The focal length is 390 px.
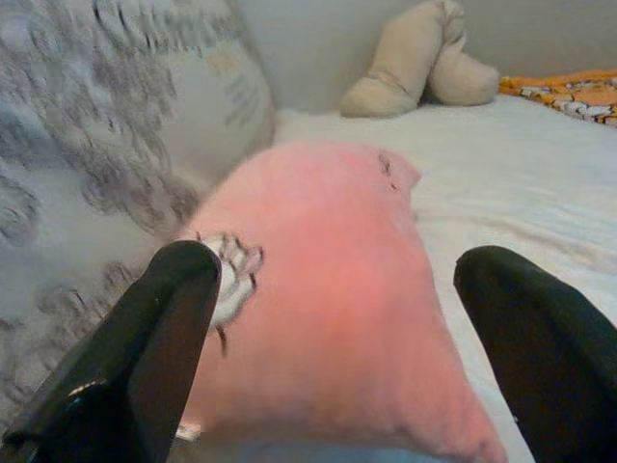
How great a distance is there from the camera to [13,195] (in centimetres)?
25.5

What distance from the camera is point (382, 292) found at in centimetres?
25.6

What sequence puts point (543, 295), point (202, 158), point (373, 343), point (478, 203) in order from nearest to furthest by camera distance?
point (543, 295) < point (373, 343) < point (202, 158) < point (478, 203)

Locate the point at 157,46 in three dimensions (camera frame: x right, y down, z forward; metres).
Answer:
(-0.202, -0.240, 0.513)

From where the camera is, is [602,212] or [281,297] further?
[602,212]

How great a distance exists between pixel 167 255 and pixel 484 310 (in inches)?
2.98

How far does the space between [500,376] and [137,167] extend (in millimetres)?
368

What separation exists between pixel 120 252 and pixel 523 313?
312mm

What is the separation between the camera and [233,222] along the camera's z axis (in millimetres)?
316

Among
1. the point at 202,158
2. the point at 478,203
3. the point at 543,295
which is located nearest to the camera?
the point at 543,295

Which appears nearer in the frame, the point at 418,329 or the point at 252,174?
the point at 418,329

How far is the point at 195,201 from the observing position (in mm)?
447

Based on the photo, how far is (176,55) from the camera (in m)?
0.564

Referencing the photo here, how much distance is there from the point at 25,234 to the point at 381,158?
329 mm

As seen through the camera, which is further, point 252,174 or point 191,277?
point 252,174

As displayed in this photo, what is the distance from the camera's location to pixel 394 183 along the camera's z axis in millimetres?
396

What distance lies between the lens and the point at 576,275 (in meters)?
0.436

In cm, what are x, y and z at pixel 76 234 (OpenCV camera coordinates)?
(-17.3, 0.3, 28.8)

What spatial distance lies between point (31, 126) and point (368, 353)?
0.919ft

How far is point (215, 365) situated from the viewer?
23.5cm

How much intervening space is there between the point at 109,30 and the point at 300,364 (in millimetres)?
407

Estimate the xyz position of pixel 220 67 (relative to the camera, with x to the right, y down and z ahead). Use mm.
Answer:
(-173, -308, 742)

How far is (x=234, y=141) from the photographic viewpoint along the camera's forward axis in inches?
25.65
